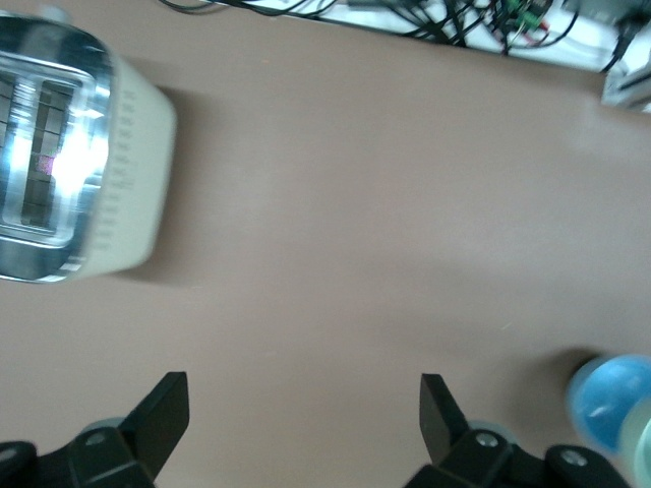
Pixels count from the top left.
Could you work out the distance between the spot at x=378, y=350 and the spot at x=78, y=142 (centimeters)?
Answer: 43.8 centimeters
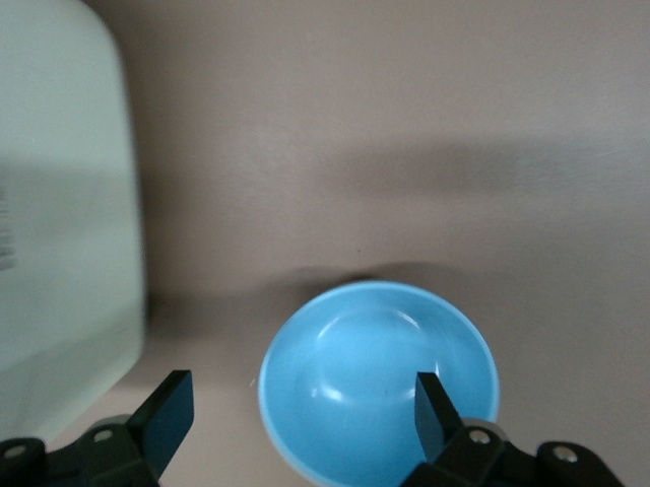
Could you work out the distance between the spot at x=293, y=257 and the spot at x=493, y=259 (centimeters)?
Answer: 13.1 centimeters
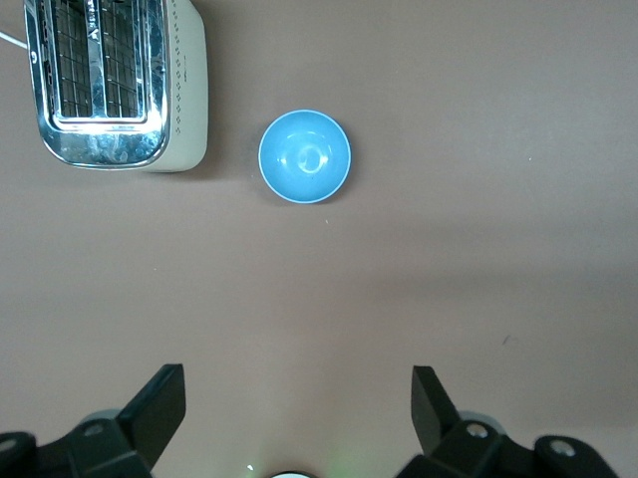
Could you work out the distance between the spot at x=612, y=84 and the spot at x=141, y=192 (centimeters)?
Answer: 76.6 centimeters
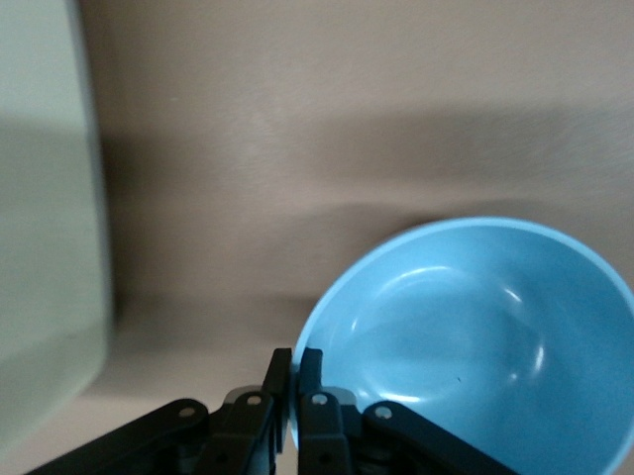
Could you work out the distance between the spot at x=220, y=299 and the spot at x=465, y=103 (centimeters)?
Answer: 14.8 centimeters
